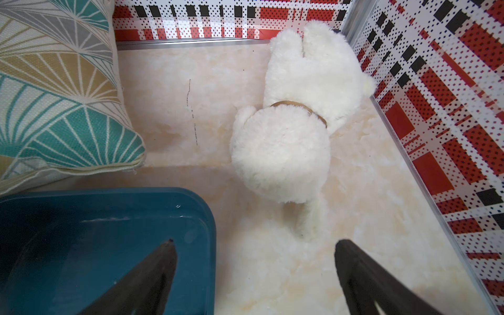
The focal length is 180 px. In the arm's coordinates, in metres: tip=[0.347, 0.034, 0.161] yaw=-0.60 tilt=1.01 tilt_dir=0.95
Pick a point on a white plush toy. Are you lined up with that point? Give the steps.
White plush toy: at (317, 83)
Spot straight below the gripper: (249, 263)
Gap right in the image ≈ 0.079 m
Gap up in the image ≈ 0.180 m
Image right, in the arm's axes = (cos(yaw), sin(yaw)) = (cos(-0.60), sin(-0.60)) = (0.825, -0.565)
Image up, in the arm's axes = (-sin(yaw), cos(yaw)) = (0.565, 0.825)
Move = gap right × image right + gap up × image up = 0.079 × (0.825, -0.565) + 0.180 × (0.565, 0.825) = (0.167, 0.104) m
Goal = tip + move = (0.347, 0.034) + (0.167, 0.104) = (0.514, 0.138) m
Distance to move = √(0.167² + 0.104²) = 0.197 m
Lined up (within 0.02 m)? 0.197 ≥ 0.02, so no
